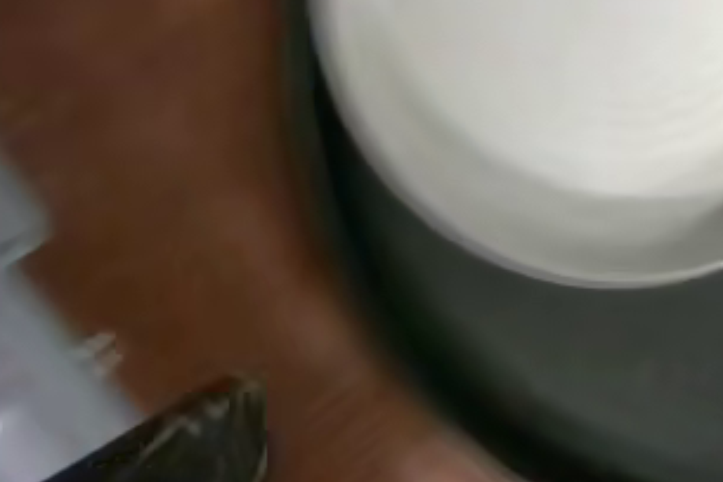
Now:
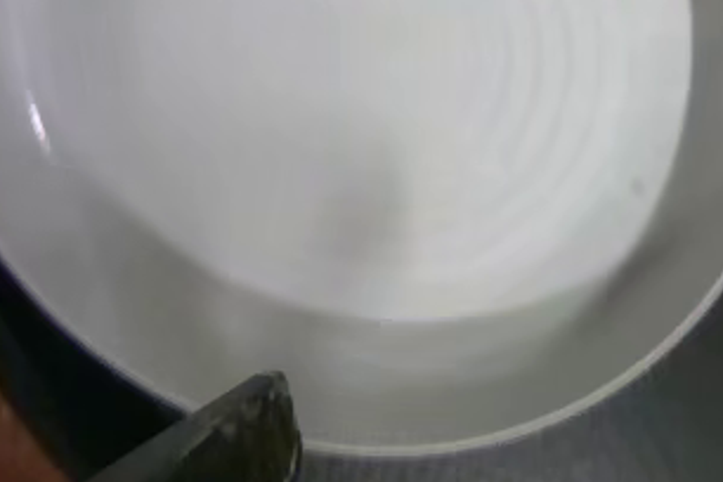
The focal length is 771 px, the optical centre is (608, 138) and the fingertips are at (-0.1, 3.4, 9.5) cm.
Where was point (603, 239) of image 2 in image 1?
out of view
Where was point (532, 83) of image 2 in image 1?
[722, 36]
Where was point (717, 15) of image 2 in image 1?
out of view
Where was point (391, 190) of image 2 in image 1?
[605, 91]
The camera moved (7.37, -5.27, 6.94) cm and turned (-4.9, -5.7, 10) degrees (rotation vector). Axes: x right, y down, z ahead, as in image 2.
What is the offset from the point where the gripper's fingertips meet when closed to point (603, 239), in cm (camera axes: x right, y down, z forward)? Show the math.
In image 1: out of view, so can't triangulate
Estimated depth ≈ 19.0 cm
Right of the camera = (x − centre x) × depth ÷ focal length = (603 − 608) × 19.0 ÷ 771 = -0.1 cm
Down from the camera = (y − centre y) × depth ÷ focal length = (239 − 138) × 19.0 ÷ 771 = 2.5 cm
Offset = (right, down, depth) − fingertips = (-0.1, 2.5, 19.0) − (-0.1, 3.4, 9.5) = (0.0, -0.9, 9.5) cm
Between the fingers? no
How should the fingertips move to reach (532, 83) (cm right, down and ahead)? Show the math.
In image 1: (722, 36)
Lens distortion: small
With the camera's turn undone = (722, 36) rotated by (4.9, 5.7, -10) degrees = (778, -60)
Disparity in x = 778 − 532 = 246 px
Pixels from centre = 778 − 608 = 170 px
Depth = (focal length × move right − pixels from centre × move ahead) ÷ disparity = (771 × 7.37 − 170 × 6.94) ÷ 246 = (5682.27 − 1179.8) ÷ 246 = 4502.47 ÷ 246 = 18.3 cm
Right of the camera = (x − centre x) × depth ÷ focal length = (532 − 608) × 18.3 ÷ 771 = -1.8 cm
Down from the camera = (y − centre y) × depth ÷ focal length = (83 − 138) × 18.3 ÷ 771 = -1.3 cm
Offset = (right, down, depth) − fingertips = (-1.8, -1.3, 18.3) − (-0.1, 3.4, 9.5) = (-1.7, -4.7, 8.8) cm
Between the fingers? no
